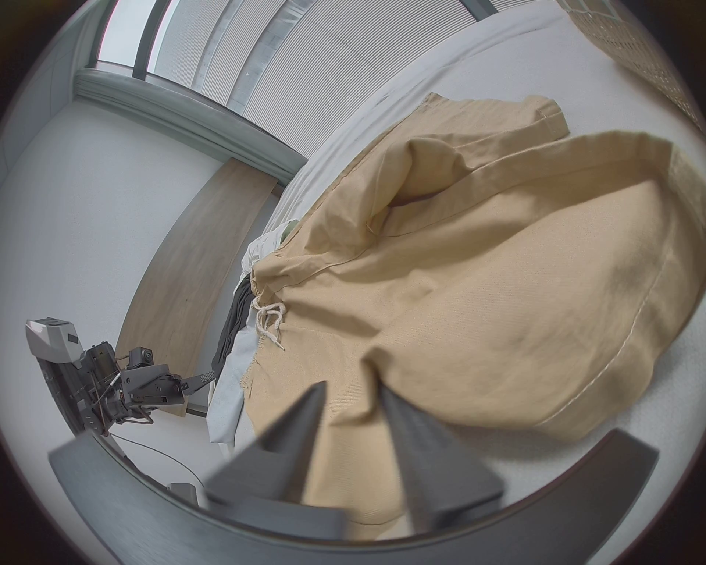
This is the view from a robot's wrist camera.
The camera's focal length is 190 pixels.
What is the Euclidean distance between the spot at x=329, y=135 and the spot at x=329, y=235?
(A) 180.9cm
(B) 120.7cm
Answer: B
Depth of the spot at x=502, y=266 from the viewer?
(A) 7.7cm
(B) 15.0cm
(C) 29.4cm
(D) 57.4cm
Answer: A
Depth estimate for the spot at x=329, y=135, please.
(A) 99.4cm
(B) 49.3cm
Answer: A
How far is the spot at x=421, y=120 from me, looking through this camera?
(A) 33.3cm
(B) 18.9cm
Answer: B
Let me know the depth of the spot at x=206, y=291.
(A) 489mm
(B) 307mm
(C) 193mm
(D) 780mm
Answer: D
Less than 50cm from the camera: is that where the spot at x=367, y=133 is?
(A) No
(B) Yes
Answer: B
